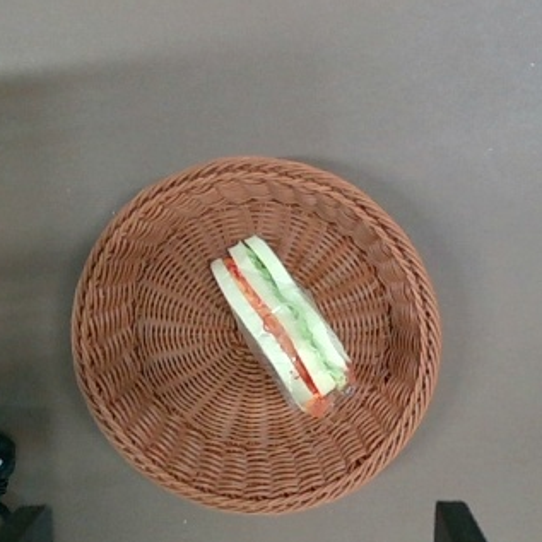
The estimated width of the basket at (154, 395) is 11.5 inches.
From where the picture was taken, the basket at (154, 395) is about 22.7 inches away.
